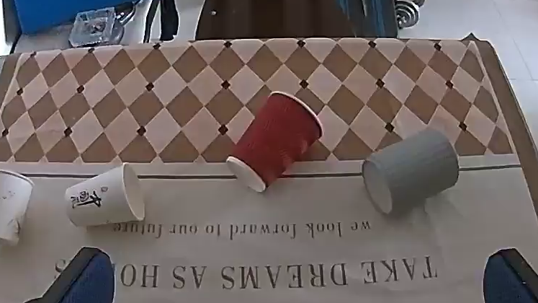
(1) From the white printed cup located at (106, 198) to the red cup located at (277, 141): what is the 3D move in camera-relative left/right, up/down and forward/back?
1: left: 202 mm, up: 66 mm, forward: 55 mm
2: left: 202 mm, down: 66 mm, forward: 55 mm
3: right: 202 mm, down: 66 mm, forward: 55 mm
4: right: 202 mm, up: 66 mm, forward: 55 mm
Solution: 4: right: 202 mm, up: 66 mm, forward: 55 mm
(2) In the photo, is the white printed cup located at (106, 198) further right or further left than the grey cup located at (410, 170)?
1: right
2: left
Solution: 2: left
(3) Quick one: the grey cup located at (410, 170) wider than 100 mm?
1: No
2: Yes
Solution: 1: No
